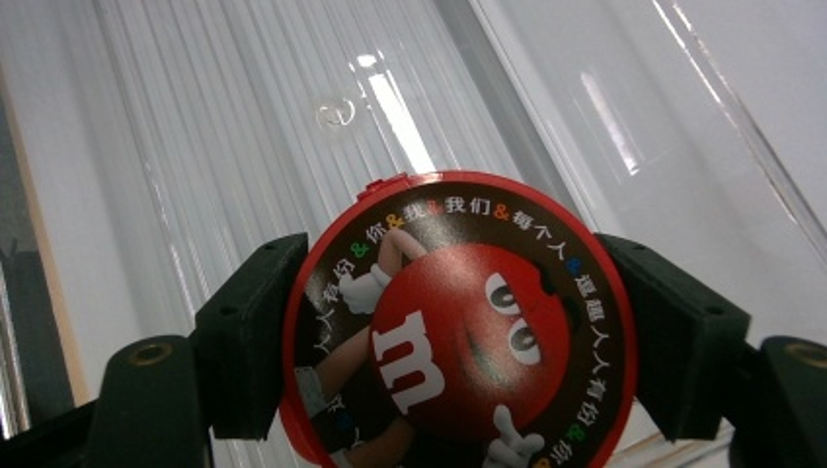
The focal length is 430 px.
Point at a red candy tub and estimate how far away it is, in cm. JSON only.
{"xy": [459, 322], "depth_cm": 6.6}
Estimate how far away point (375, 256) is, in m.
0.070
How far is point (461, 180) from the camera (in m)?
0.073
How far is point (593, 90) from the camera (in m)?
0.176
